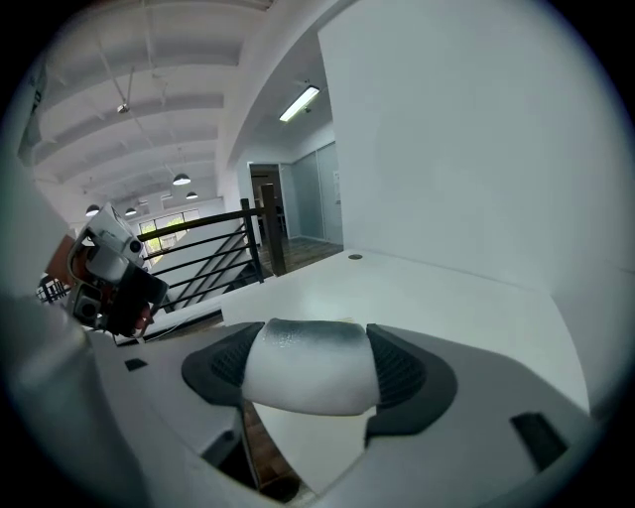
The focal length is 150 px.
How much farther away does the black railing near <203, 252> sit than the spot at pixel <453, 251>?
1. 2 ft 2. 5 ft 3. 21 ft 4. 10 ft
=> 2. 5 ft
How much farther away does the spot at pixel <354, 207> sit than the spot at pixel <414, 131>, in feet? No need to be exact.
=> 1 ft
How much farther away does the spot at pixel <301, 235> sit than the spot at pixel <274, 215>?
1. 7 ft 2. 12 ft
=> 2. 12 ft
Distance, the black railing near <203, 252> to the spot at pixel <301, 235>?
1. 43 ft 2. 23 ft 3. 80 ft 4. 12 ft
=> 4. 12 ft
